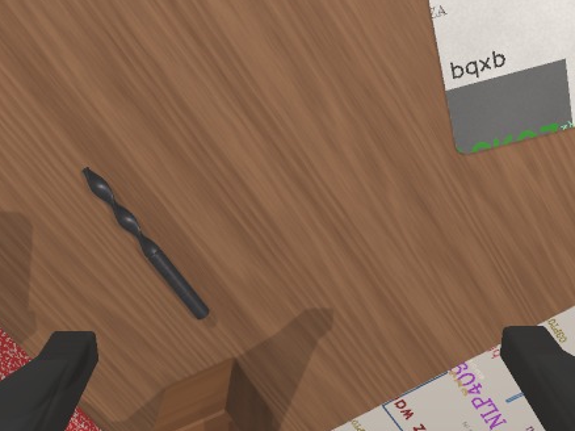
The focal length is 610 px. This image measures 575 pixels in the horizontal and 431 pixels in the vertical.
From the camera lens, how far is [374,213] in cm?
19.9

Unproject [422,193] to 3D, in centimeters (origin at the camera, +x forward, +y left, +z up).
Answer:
(19.6, -4.3, 0.7)

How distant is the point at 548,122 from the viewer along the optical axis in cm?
18.5

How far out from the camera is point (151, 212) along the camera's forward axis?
20.0cm

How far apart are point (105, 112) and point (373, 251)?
0.097 metres

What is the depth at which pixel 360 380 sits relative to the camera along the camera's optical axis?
225 mm

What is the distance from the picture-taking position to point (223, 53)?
0.588 feet

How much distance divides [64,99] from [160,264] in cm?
6.0

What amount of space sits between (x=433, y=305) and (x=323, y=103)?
3.18 inches

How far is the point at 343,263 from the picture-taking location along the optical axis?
0.676 ft

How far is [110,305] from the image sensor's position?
0.703 feet

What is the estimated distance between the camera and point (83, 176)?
0.641 feet

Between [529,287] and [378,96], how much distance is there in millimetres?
85

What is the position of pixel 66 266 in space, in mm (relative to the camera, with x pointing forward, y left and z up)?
(208, 76, -17)
